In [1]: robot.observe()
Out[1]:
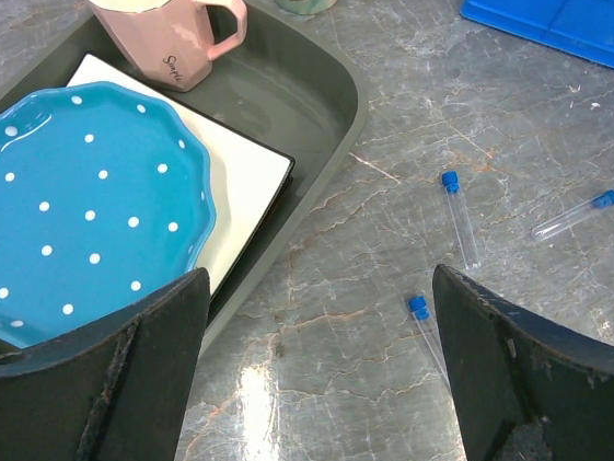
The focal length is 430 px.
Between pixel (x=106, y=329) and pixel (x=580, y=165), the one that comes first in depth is pixel (x=106, y=329).
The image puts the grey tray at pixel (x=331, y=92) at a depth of 37 centimetres.
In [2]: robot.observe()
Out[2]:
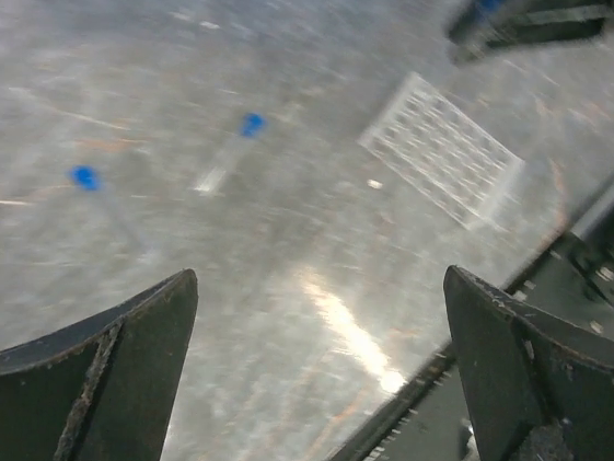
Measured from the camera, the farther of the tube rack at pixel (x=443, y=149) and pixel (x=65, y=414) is the tube rack at pixel (x=443, y=149).
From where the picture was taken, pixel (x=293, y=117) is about 38 centimetres away.
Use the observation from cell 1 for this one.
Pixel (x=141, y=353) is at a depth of 10 centimetres.
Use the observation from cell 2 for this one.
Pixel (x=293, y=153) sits 38 centimetres from the camera.
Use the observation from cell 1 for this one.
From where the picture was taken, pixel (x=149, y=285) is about 31 centimetres away.
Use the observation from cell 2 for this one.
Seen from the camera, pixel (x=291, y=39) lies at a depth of 40 centimetres.
